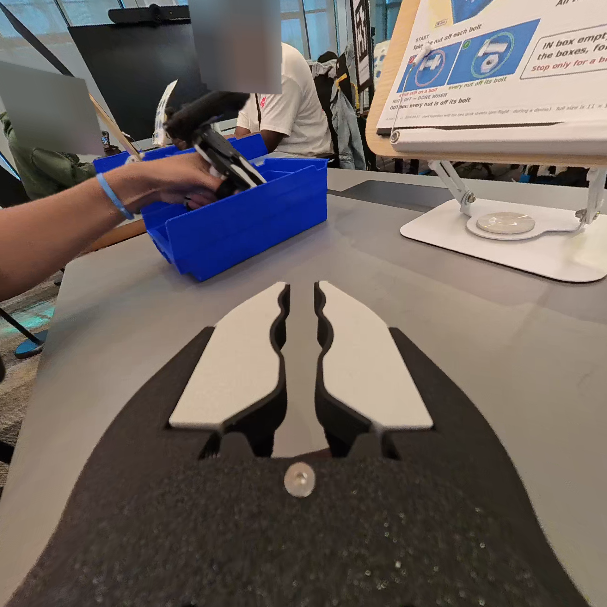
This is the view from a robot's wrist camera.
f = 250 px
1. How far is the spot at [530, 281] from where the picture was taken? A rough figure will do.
Around 26 cm
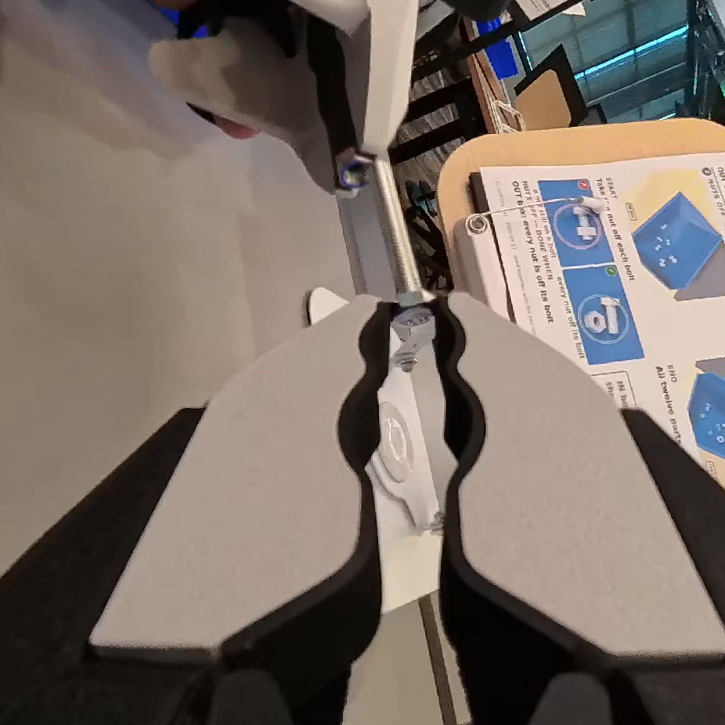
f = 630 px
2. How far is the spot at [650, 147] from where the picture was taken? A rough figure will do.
Around 41 cm
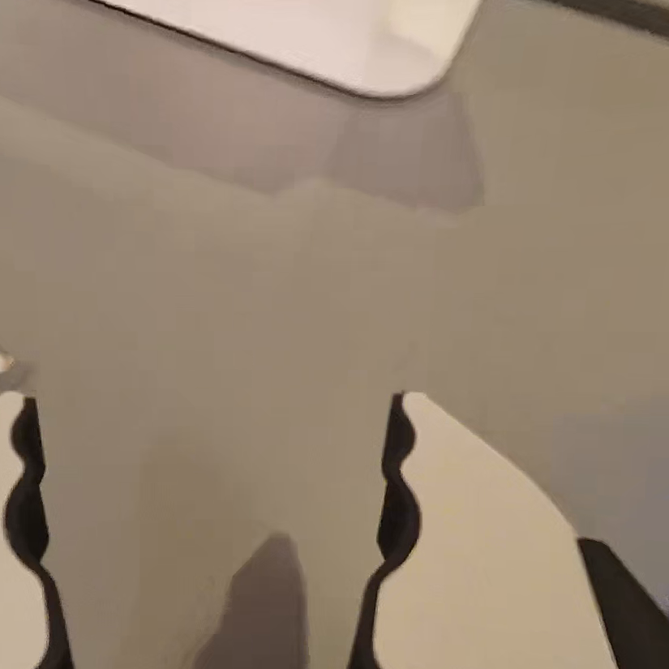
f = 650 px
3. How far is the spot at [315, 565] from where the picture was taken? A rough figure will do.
Around 18 cm
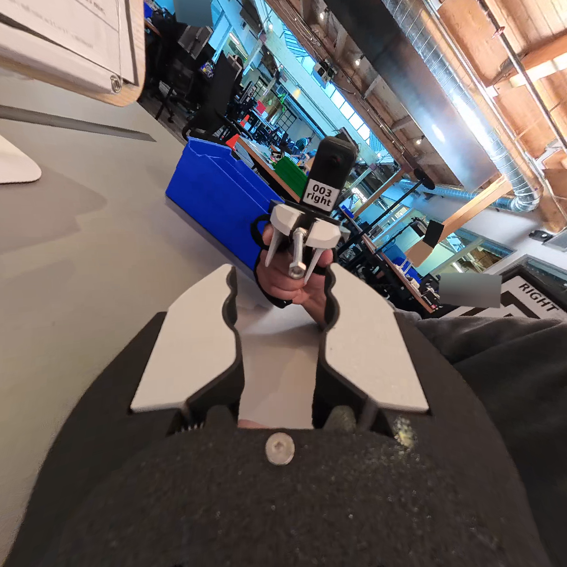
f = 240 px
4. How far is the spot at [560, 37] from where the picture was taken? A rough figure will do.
Around 241 cm
